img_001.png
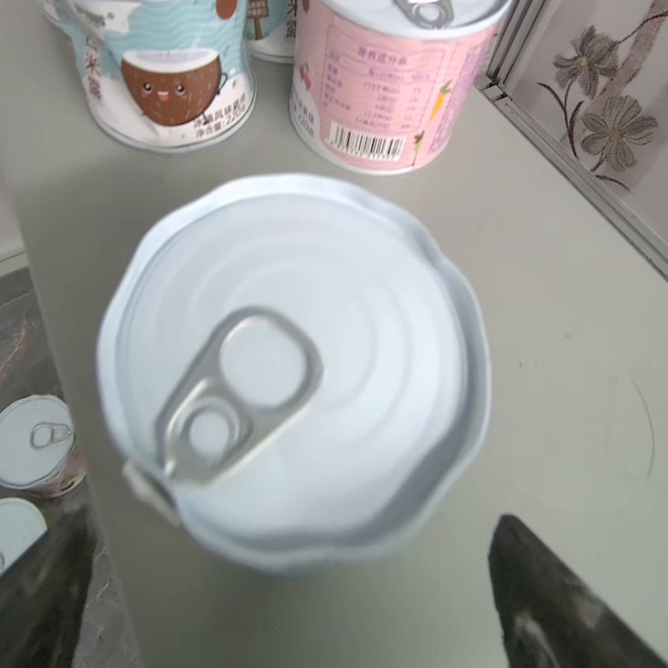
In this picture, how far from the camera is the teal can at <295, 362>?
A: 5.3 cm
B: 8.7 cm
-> B
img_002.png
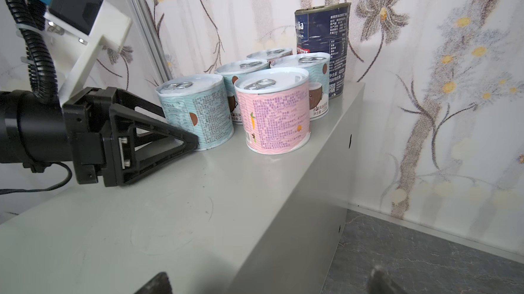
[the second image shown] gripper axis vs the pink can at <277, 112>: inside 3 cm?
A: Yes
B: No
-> B
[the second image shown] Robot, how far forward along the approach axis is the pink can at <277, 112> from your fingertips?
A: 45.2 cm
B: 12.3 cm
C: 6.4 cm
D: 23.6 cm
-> B
